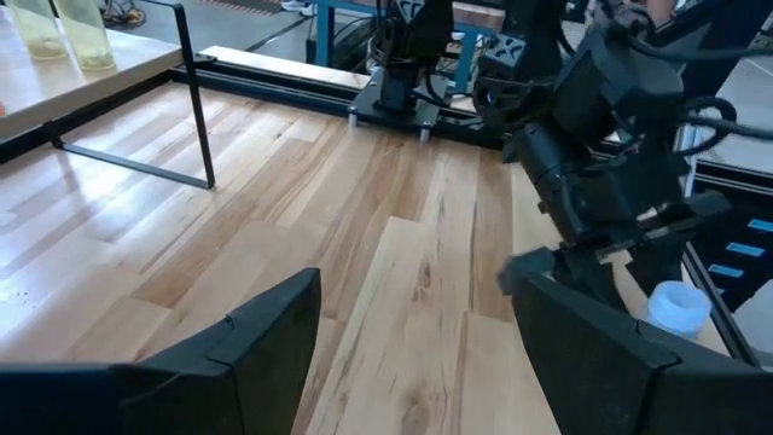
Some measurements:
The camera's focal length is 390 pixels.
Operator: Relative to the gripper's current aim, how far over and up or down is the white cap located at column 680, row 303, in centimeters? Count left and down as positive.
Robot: [-19.5, 9.3]
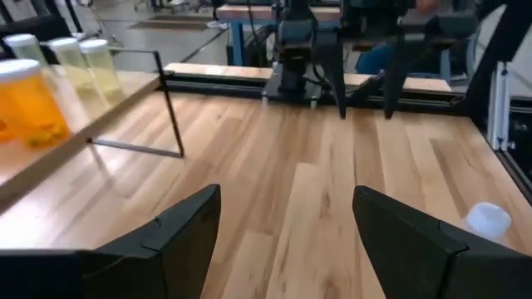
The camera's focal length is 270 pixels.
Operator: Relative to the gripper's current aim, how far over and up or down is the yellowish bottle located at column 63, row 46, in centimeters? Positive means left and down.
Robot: [23.5, -6.5]
